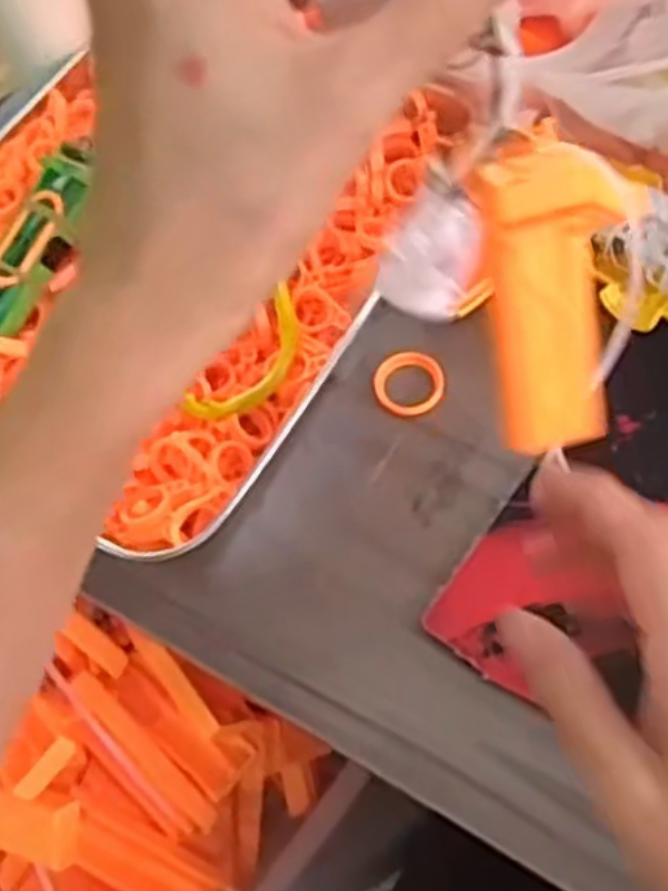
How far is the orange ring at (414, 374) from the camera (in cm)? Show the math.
Edges: (371, 384), (445, 384)
Actual size: about 3.8 cm
Size in pixels = 445 - 371 = 74 px
Focal length: about 1000 px
Depth = focal length * actual size / size in pixels = 1000 * 3.8 / 74 = 51.4 cm
